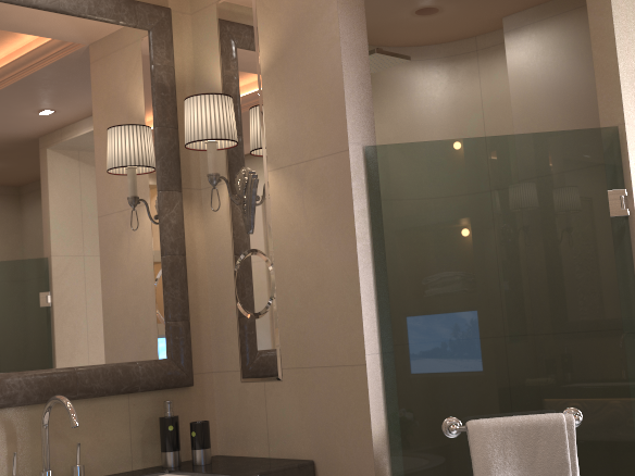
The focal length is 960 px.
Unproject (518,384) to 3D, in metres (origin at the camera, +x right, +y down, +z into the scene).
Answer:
(1.28, 0.93, 6.11)

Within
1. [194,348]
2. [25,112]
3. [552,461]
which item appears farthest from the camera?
[194,348]

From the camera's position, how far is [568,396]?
599cm

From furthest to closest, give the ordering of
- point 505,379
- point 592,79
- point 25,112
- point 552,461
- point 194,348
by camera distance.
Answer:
point 505,379 > point 592,79 > point 194,348 > point 25,112 > point 552,461

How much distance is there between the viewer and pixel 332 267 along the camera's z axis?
9.61 ft

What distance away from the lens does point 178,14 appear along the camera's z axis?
345cm

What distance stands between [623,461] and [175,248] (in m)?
3.73

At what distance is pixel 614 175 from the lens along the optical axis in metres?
6.01

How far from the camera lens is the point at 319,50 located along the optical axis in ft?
9.80

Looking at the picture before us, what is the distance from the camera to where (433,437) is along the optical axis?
5968 millimetres

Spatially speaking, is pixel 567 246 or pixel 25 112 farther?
pixel 567 246

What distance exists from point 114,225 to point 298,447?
0.92m

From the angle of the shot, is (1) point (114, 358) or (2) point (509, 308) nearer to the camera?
(1) point (114, 358)

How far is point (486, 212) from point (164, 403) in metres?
3.78

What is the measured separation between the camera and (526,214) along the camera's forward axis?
636 cm

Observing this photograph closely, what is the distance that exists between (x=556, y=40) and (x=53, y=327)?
2.23 m

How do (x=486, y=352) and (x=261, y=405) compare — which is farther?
(x=486, y=352)

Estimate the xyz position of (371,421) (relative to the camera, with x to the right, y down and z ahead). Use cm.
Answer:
(16, 53, 280)

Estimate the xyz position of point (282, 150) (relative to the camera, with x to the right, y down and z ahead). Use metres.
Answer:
(-0.11, -0.28, 3.11)

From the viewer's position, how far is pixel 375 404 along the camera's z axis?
2.82m

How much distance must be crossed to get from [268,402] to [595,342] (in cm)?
351

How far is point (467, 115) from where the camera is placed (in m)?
4.26

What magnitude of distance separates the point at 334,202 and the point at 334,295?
0.28m
